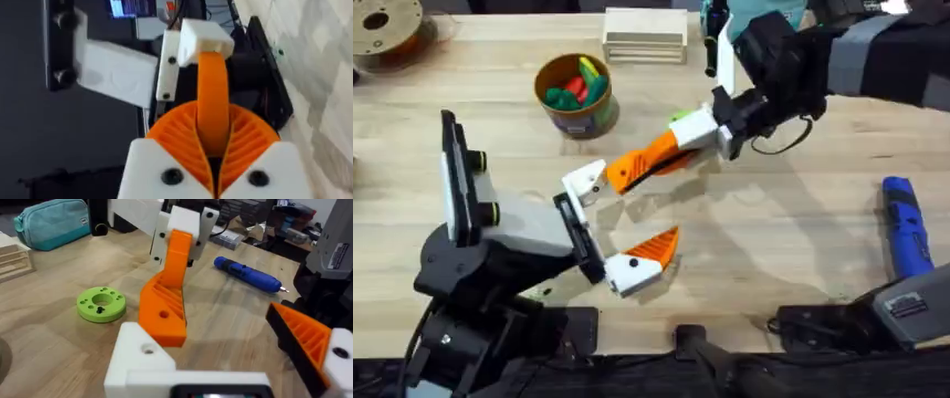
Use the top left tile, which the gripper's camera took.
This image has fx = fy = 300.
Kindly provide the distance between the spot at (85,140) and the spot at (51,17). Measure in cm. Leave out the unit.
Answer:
161.8
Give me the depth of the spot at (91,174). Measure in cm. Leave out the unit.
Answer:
158.5
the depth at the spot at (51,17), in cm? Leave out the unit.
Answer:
30.7
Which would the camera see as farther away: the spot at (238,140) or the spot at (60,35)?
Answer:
spot at (60,35)
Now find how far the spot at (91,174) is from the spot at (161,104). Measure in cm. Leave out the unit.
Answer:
139.8
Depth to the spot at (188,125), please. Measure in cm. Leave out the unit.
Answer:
17.2
